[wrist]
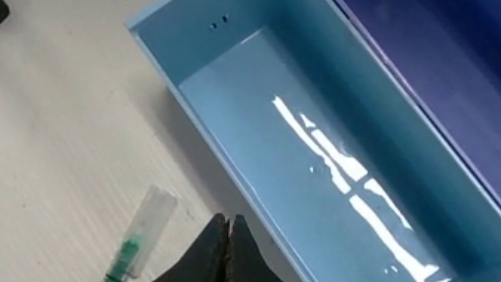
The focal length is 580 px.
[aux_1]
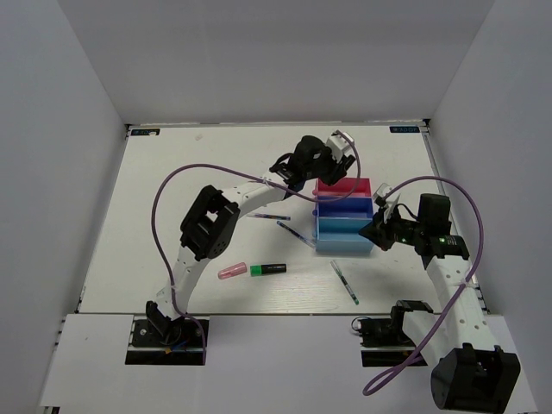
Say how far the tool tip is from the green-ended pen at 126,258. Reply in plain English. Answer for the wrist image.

Measured at the fingertips, my distance to the green-ended pen at 126,258 is 15.1 cm.

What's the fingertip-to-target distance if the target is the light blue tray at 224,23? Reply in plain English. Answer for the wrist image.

The light blue tray at 224,23 is located 15.2 cm from the end effector's fingertips.

